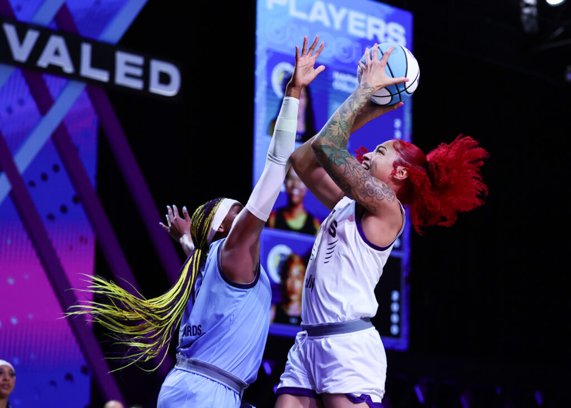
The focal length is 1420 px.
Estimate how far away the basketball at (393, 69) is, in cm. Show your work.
Endpoints: (391, 42), (391, 105)
Actual size ≈ 27.6 cm
Size in pixels = 105 − 42 = 63 px
Distance = focal length × actual size / size in pixels = 1420 × 27.6 / 63 = 622.1 cm
